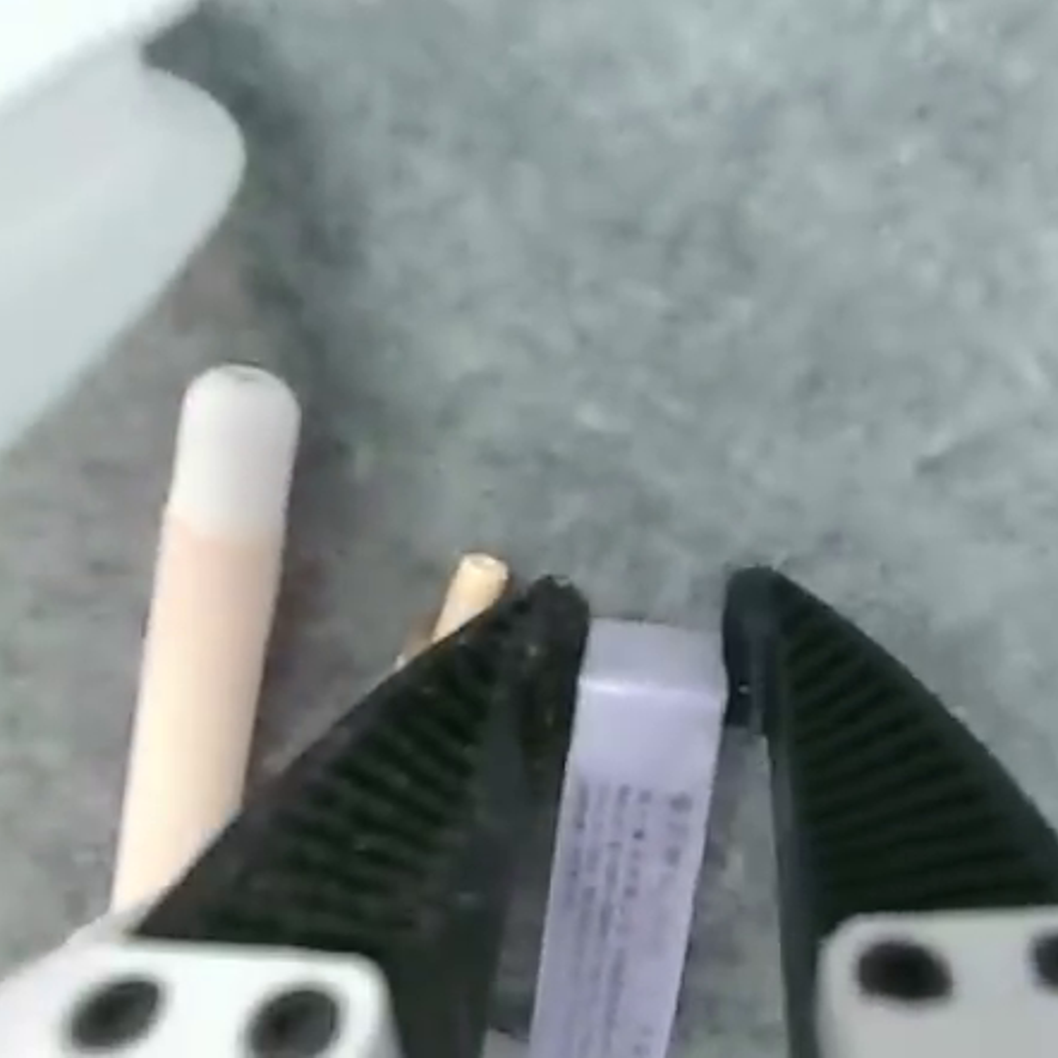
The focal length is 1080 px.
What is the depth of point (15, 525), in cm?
12.4
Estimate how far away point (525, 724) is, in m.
0.110
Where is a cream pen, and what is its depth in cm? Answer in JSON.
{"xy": [219, 604], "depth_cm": 11.8}
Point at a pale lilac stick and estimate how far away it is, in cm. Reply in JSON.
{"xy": [625, 846], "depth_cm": 12.0}
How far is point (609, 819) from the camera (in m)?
0.118
